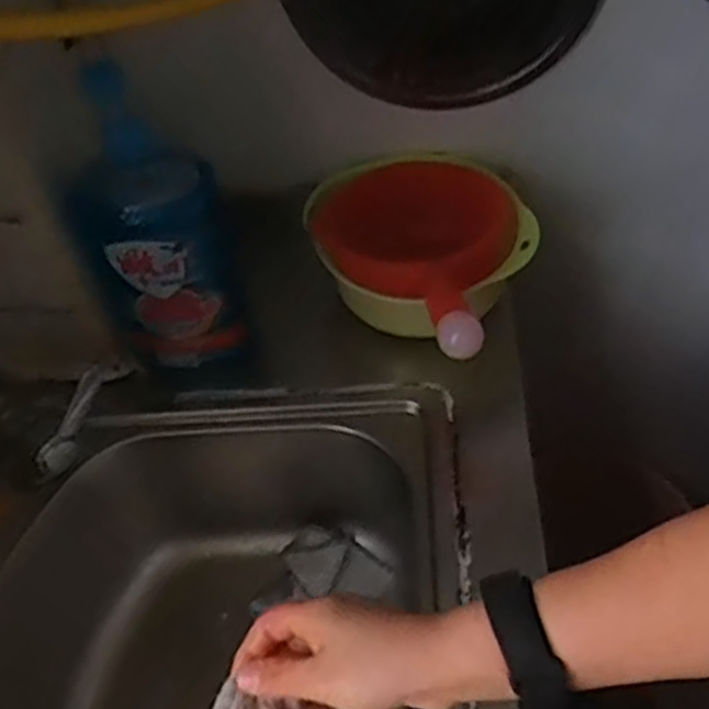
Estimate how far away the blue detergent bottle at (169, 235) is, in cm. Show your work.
Endpoints: (105, 58), (186, 371)
Real size ≈ 26.8 cm
Size in the image = √((186 − 105)² + (371 − 58)²) = 323 px
Focal length ≈ 820 px
Depth = focal length × real size / size in the image = 820 × 26.8 / 323 = 68.0 cm
